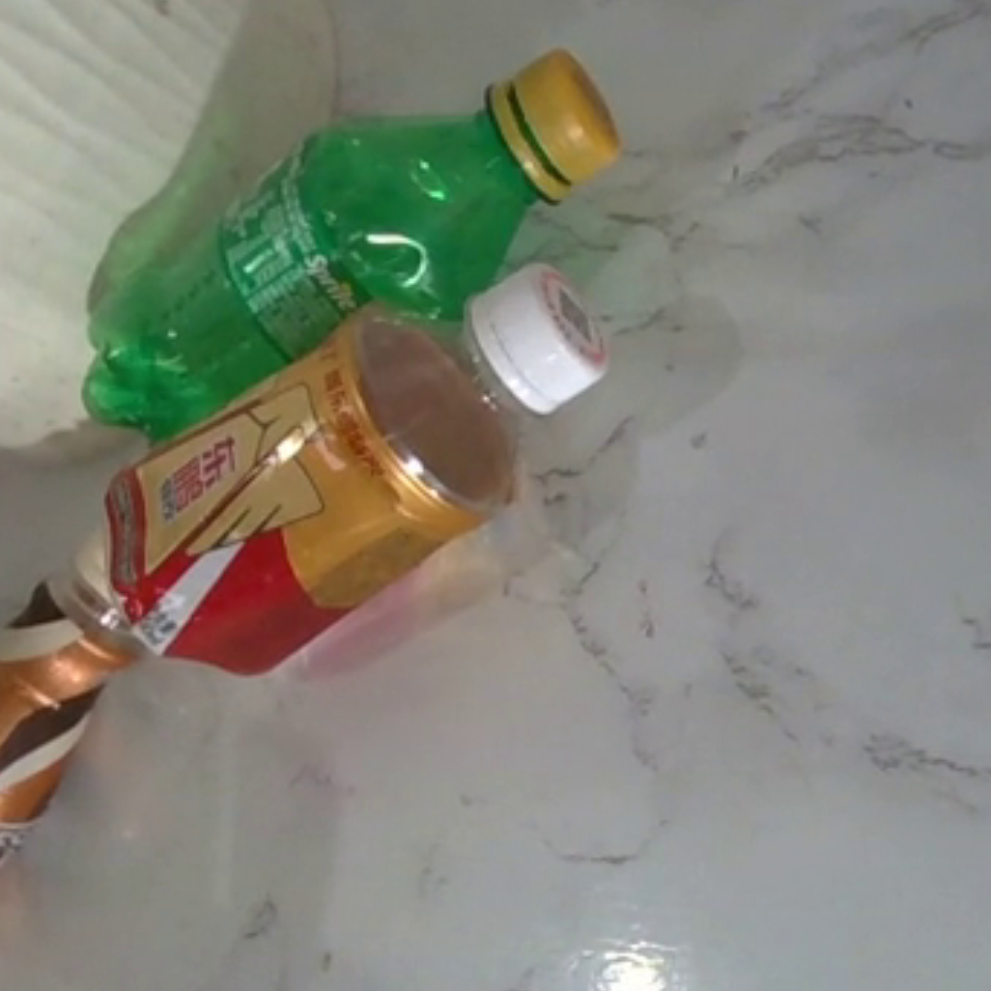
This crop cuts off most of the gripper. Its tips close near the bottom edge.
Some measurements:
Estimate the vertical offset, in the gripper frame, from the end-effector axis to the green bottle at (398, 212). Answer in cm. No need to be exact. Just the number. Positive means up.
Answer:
3
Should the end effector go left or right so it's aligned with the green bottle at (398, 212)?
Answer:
left
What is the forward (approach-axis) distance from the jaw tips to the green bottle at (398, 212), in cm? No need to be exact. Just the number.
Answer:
21
